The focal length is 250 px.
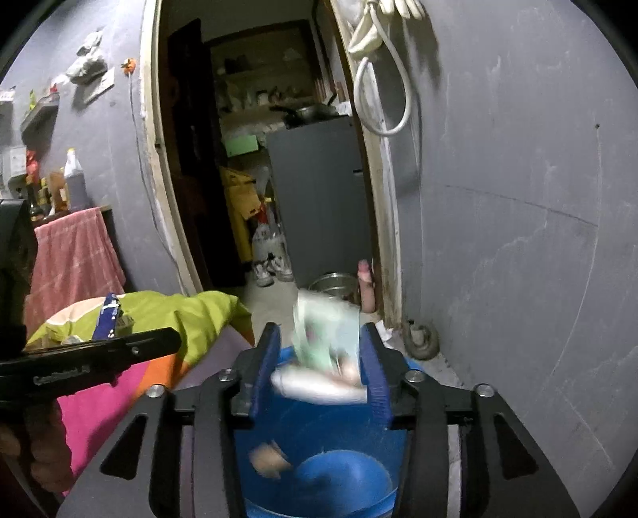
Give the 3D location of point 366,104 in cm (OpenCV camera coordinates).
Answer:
(15.6, -50.0, 63.2)

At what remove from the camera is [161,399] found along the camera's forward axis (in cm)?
6.0

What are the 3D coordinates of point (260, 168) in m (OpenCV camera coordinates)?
(-0.423, -0.734, 1.731)

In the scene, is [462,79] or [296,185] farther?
[296,185]

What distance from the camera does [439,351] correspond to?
76.9cm

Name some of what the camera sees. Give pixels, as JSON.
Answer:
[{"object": "blue basin", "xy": [319, 446]}]

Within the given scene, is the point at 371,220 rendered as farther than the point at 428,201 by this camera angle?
Yes

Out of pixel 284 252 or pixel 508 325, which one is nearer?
pixel 508 325

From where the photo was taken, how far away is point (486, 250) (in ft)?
1.509

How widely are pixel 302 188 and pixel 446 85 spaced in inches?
29.77

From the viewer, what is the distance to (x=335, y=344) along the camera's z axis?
0.364ft

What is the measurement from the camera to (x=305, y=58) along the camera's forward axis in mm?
1496

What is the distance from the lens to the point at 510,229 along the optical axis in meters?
0.367

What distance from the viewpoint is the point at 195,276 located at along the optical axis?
31.76 inches

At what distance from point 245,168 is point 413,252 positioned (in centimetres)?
145.0

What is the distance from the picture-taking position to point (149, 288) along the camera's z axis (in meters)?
0.754

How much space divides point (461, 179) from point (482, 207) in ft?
0.315

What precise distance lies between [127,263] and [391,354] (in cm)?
95.3
